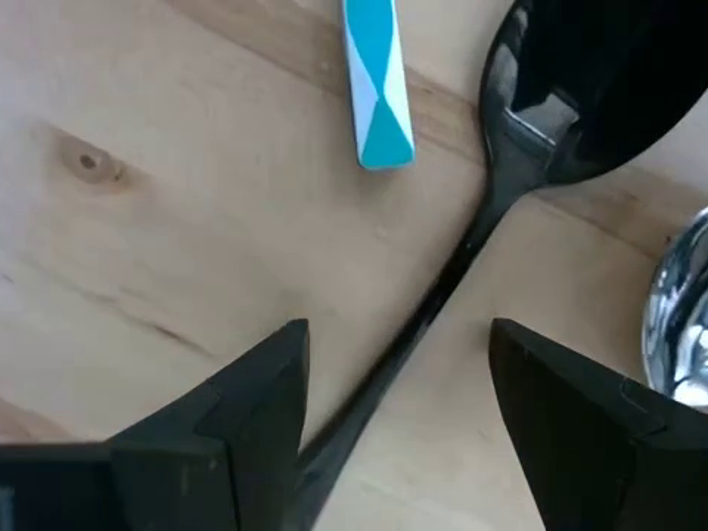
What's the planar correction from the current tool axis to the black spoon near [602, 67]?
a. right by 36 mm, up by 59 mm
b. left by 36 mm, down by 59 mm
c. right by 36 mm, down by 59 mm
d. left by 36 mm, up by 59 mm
a.

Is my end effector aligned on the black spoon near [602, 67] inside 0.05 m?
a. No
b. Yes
a.

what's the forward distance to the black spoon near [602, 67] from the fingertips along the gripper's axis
6 mm

